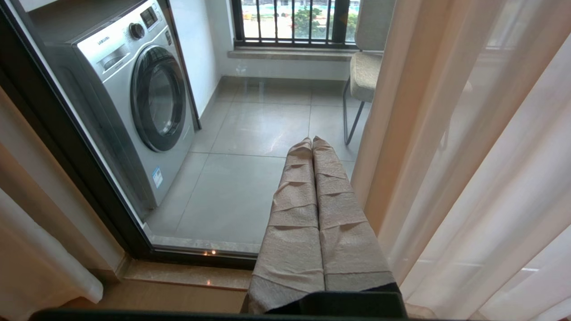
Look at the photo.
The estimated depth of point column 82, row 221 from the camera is 0.94 m.
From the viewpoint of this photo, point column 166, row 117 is 1.32 m away.
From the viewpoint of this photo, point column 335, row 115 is 1.77 m away.
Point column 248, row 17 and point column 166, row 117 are 0.92 m apart.
